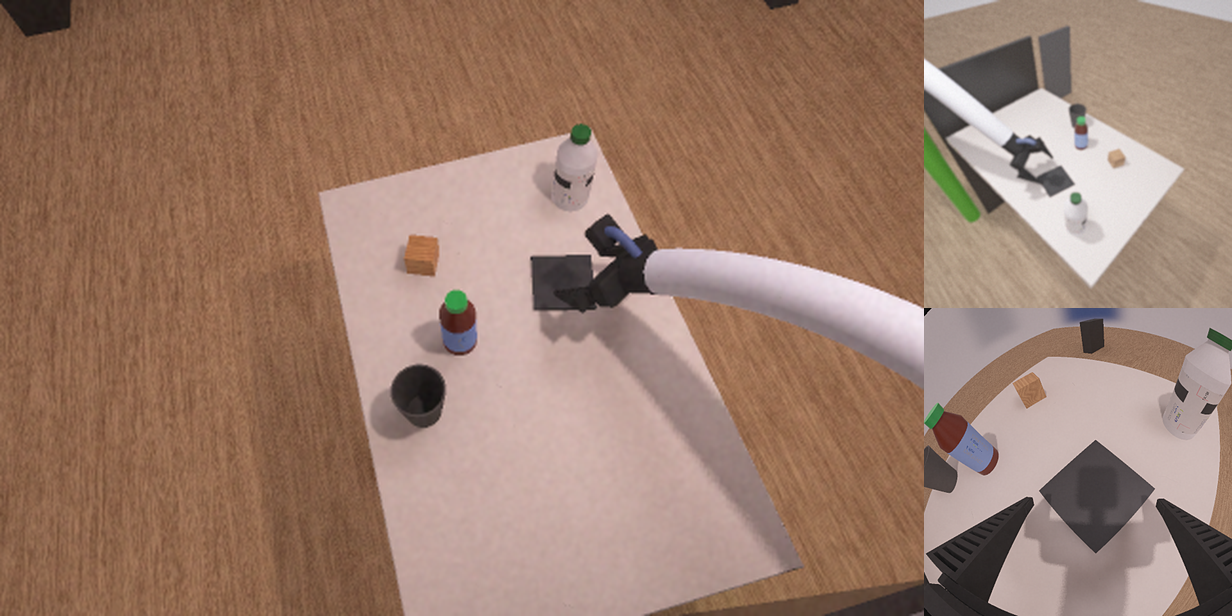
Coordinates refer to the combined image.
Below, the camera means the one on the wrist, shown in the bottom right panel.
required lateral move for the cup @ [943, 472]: left
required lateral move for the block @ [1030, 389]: left
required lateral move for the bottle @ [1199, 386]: right
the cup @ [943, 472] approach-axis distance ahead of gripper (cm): 4.0
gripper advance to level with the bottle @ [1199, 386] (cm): 3.6
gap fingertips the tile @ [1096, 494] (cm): 5.0
